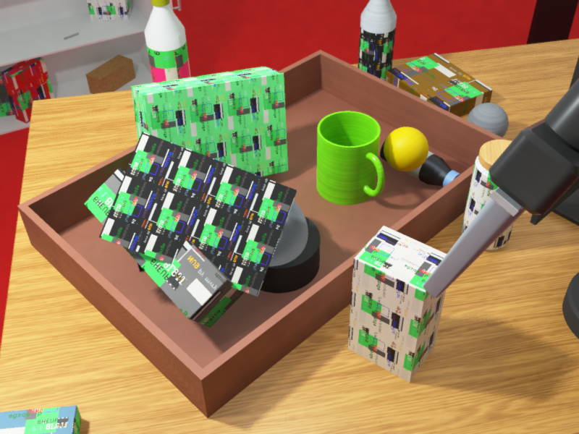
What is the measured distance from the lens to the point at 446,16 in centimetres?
338.6

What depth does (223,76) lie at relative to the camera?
3.416 ft

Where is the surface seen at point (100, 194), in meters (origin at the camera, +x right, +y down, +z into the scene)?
(-0.241, -0.029, 0.906)

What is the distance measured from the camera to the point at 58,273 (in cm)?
98.0

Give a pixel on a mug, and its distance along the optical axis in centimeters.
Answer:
(349, 164), 101.9 centimeters

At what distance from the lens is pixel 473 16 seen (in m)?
3.39

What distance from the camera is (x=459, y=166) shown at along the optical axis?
1137 millimetres

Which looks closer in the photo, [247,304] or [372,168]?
[247,304]

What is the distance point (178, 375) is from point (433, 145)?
596 mm

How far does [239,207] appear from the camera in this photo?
869mm

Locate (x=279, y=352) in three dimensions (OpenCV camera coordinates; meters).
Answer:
(-0.013, 0.164, 0.854)

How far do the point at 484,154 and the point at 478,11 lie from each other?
2743mm

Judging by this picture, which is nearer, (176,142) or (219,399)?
(219,399)

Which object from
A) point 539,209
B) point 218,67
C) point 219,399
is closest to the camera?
point 539,209

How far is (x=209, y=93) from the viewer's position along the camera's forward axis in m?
1.00

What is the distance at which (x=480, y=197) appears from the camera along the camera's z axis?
0.94 m

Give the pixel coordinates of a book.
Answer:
(198, 210)

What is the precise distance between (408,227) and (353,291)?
0.18 meters

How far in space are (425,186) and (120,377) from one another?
1.780ft
